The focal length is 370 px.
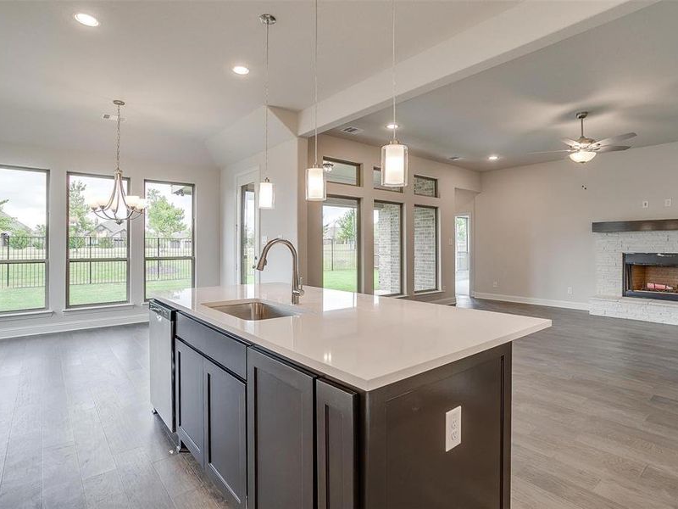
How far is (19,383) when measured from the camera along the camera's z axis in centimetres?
339

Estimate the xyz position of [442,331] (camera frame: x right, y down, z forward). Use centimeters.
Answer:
(41, 30, 147)

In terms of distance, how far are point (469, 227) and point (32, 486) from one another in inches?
334

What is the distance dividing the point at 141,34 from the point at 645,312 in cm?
762

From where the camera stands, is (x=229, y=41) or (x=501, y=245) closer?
(x=229, y=41)

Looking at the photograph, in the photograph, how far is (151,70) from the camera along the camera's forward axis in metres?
3.53

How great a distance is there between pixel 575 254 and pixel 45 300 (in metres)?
8.89

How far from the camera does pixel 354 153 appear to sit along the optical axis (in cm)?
593

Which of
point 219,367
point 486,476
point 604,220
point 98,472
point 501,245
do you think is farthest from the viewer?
point 501,245

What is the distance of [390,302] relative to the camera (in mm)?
2240

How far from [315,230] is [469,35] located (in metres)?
3.13

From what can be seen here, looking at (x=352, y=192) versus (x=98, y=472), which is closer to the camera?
(x=98, y=472)

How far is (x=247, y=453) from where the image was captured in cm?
152

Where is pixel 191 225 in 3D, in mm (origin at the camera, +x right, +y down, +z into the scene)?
(-2586, -512, 6600)

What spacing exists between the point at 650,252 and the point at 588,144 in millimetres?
2843

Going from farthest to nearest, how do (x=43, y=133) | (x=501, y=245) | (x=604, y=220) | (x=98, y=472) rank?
(x=501, y=245) → (x=604, y=220) → (x=43, y=133) → (x=98, y=472)

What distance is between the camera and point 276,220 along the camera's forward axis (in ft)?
17.2

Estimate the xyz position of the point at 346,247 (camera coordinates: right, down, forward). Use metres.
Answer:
(0.12, -0.12, 6.05)

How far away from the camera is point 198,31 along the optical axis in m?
2.90

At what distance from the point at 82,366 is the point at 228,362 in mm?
3160

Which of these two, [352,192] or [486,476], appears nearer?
[486,476]

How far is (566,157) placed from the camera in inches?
269

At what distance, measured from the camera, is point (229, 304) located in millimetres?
2362
